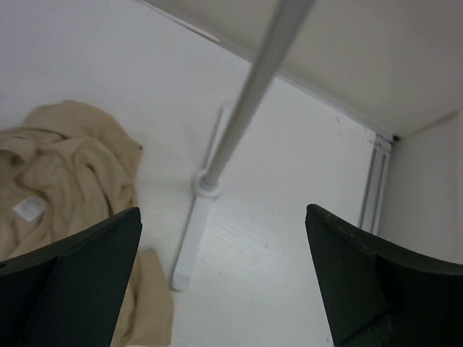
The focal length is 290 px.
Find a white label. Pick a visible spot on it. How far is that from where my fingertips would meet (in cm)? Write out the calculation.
Where the fingertips would meet: at (222, 212), depth ~ 14.9 cm
White label: at (30, 209), depth ~ 42.8 cm
Ahead = object depth - fingertip depth = 42.8 - 14.9 = 27.9 cm
Right of the fingertips ~ -30.2 cm
Down from the fingertips ~ 3.2 cm
Distance = sqrt(ahead**2 + right**2 + down**2) = sqrt(27.9**2 + (-30.2)**2 + 3.2**2) = 41.2 cm
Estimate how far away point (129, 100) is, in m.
0.56
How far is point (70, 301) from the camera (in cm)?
8.5
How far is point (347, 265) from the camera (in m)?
0.10
